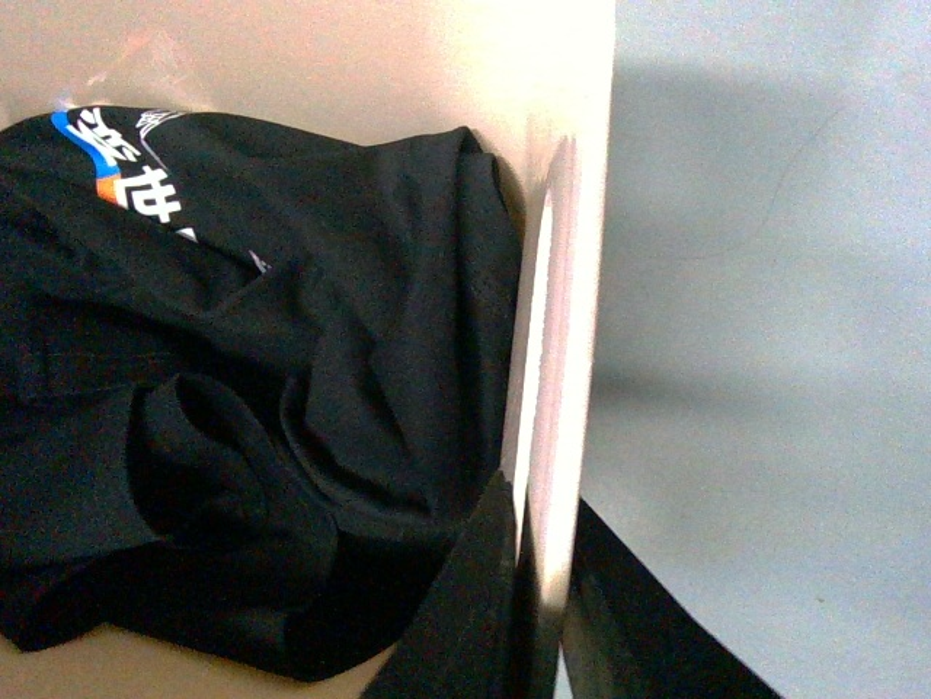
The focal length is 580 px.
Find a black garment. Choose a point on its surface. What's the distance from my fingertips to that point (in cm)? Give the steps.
Where the fingertips would meet: at (512, 486), depth ~ 10.0 cm
Black garment: at (256, 313), depth ~ 25.8 cm
Ahead = object depth - fingertip depth = 25.8 - 10.0 = 15.8 cm
Right of the fingertips ~ -10.2 cm
Down from the fingertips ~ -4.2 cm
Total distance = sqrt(ahead**2 + right**2 + down**2) = sqrt(15.8**2 + (-10.2)**2 + (-4.2)**2) = 19.3 cm
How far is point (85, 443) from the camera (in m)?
0.235
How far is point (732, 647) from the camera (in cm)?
29.5
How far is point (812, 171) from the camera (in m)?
0.307
